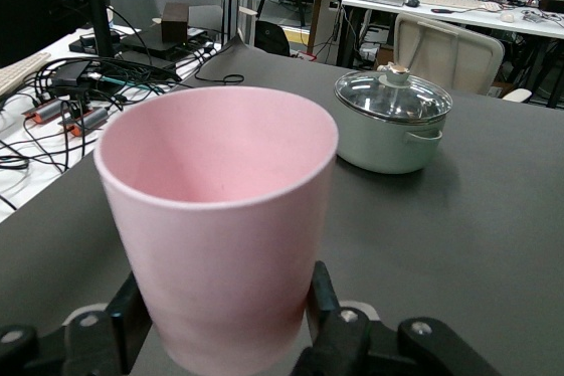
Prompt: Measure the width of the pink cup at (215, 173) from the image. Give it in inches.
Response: 2.2 inches or so.

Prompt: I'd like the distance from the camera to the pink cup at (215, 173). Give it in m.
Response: 0.155 meters.

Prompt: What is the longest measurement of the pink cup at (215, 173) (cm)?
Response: 9.7 centimeters or so.

